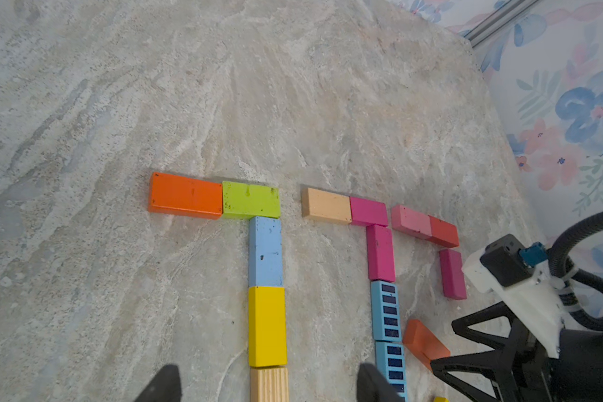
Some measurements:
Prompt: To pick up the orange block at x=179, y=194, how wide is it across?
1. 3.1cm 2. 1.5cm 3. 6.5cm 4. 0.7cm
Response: 1

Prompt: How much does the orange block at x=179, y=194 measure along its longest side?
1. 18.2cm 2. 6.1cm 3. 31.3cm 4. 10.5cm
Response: 2

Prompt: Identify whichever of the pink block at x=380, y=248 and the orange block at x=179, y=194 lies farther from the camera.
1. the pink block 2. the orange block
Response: 1

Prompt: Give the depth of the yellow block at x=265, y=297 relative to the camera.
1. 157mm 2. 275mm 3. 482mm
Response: 2

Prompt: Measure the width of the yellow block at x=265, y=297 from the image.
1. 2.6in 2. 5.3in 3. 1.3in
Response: 3

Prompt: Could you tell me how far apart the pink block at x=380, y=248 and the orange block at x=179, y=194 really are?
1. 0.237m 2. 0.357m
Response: 1

